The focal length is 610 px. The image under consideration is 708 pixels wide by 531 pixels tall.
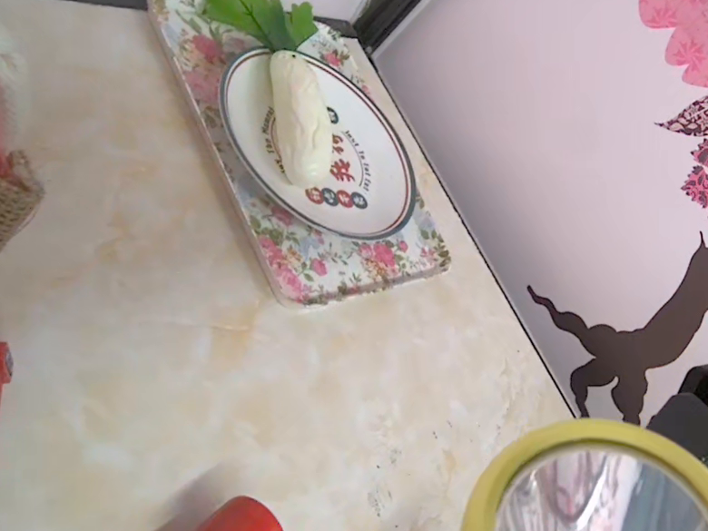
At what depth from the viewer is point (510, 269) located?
78.2 centimetres

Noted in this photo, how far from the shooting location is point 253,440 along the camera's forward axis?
1.493 ft

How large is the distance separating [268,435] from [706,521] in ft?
1.309

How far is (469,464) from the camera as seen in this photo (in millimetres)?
559

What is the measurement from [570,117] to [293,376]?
0.430m

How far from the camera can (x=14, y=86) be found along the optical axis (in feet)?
0.652

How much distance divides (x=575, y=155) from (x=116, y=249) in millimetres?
482

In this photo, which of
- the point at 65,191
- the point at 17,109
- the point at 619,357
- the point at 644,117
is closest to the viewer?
the point at 17,109

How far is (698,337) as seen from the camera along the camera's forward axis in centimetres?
63.0

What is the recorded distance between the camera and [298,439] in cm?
47.3

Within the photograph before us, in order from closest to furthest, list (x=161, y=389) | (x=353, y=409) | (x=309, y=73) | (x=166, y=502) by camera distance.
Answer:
(x=166, y=502), (x=161, y=389), (x=353, y=409), (x=309, y=73)

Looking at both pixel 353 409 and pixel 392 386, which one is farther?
pixel 392 386

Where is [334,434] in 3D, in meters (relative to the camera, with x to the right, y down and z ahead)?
(-0.009, 0.120, 0.492)

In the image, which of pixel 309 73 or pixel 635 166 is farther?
pixel 635 166

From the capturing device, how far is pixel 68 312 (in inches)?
16.96

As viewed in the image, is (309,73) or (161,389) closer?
(161,389)

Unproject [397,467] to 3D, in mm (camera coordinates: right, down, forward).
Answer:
(39, 154, 512)

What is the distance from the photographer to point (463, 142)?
0.795 metres

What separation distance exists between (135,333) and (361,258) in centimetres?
20.9

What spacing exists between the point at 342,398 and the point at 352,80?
35.6cm

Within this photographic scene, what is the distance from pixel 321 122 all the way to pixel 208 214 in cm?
12.0

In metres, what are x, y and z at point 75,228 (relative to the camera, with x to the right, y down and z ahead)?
(-0.163, -0.022, 0.459)

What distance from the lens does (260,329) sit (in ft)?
1.647
